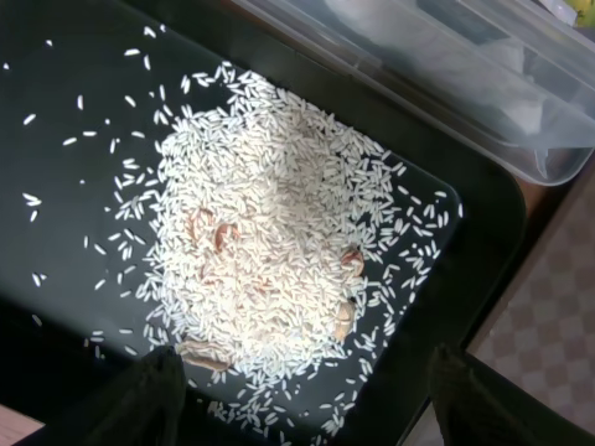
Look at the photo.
**Question:** Give the pixel coordinates of the black tray.
**Answer:** (x=27, y=285)

**Question:** Based on this photo, what's the distance between the spot at pixel (x=117, y=60) and the spot at pixel (x=346, y=205) (mm)? No need to be exact. Say it as you would aloud.
**Answer:** one hundred twenty-nine millimetres

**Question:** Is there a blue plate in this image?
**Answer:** no

**Question:** Which is farther from the spot the photo was taken from, the spot at pixel (x=496, y=414) or the rice @ (x=264, y=236)?
**Answer:** the rice @ (x=264, y=236)

**Question:** Depth to the spot at pixel (x=5, y=107), please. I need it in mm. No need to be exact. Say it as you would aloud.
**Answer:** one hundred ninety-two millimetres

